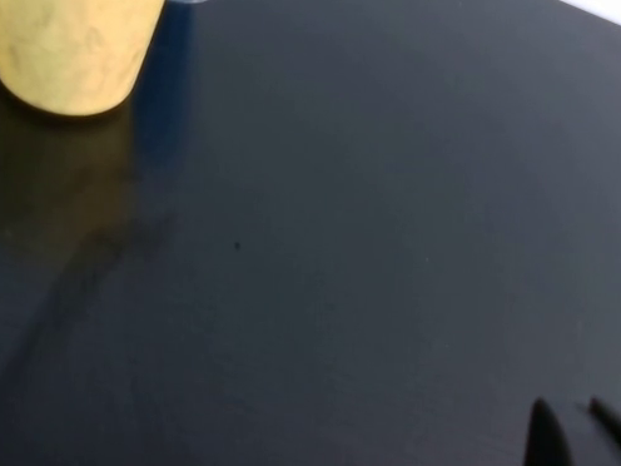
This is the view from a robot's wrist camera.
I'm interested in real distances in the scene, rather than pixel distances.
Straight-line distance, the spot at pixel <577, 51> to the spot at pixel <213, 44>: 275 mm.
The segment joining the spot at pixel <15, 261> and the spot at pixel <238, 439> has a length of 104 mm.
Relative to the camera, the spot at pixel <122, 432> sits at a depth of 246 mm.
The z-distance from the camera to the spot at pixel <238, 439> is 260 mm.
Looking through the camera, the spot at pixel <413, 310> is about 329 mm away.
Looking at the spot at pixel <213, 44> and the spot at pixel <577, 51>, the one further back is the spot at pixel <577, 51>.
In this image, the depth of the spot at pixel <15, 261> is roughly 274 mm.
